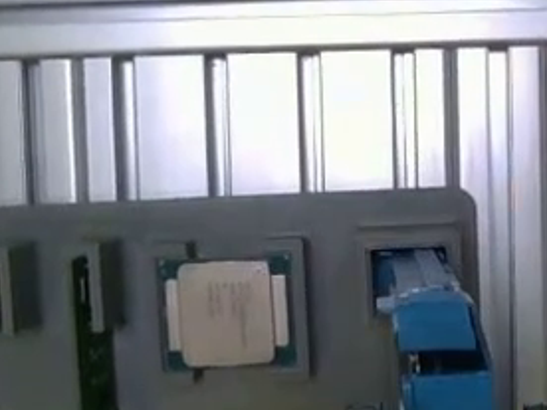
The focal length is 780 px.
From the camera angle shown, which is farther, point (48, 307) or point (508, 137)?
point (48, 307)

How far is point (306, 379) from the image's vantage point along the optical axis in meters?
0.326

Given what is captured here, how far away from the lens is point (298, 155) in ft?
1.080

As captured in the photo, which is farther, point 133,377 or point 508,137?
point 133,377

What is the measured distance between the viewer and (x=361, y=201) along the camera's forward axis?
1.046 ft

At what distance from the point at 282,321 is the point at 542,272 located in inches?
4.30

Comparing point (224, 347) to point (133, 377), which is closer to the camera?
point (224, 347)

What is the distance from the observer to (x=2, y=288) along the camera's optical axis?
31.9cm

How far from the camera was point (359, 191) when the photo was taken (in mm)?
321

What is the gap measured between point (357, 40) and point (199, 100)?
71 millimetres

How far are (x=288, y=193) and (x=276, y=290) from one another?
0.042 m

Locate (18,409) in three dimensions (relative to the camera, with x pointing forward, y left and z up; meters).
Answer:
(0.348, 0.105, -0.086)

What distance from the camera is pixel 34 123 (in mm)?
349

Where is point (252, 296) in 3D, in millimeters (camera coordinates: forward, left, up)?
(313, 7, -36)

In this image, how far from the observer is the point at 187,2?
33.4cm

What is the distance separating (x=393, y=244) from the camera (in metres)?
0.282

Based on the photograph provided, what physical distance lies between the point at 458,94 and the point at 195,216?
120mm

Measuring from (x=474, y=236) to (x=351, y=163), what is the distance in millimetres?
60

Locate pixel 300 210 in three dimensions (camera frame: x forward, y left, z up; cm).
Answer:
(32.3, -1.2, -0.2)

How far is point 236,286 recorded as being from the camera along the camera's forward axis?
0.314 metres

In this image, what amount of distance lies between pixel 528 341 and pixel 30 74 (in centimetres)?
23.9
